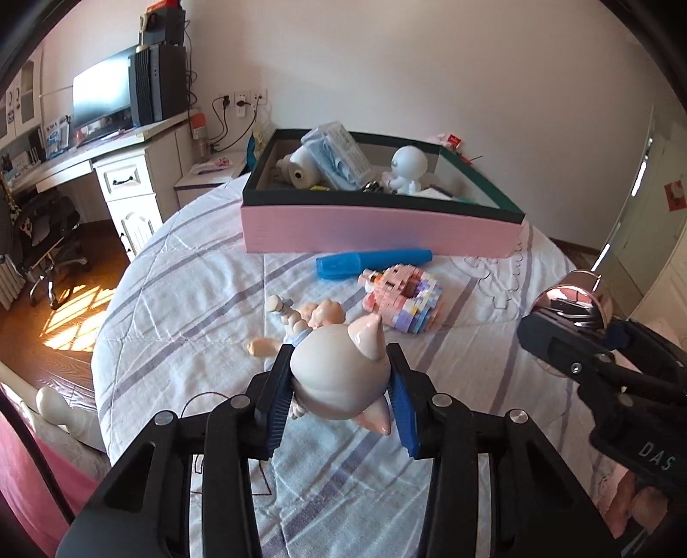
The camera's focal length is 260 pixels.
Of the two, the cream pig figurine at (339, 378) and the blue marker at (369, 262), which is closest to the camera?
(1) the cream pig figurine
(2) the blue marker
Answer:
1
How far back from the lens is the surface at (531, 108)?
(1) 103 cm
(2) 175 cm
Answer:
1
If I'm looking through this camera, how far away is the pink block toy at (404, 296)?
(1) 9 cm
(2) 18 cm
Answer:
2
how far away is the surface at (527, 112) from the camera in this shot
(1) 24 cm
(2) 39 cm
(3) 106 cm
(4) 64 cm
Answer:
3
So which is further, the surface at (406, 426) or the surface at (396, 335)?
(1) the surface at (406, 426)
(2) the surface at (396, 335)
Answer:
2
Depth of the surface at (141, 195) from the viewer?
(1) 78 cm
(2) 37 cm
Answer:
1
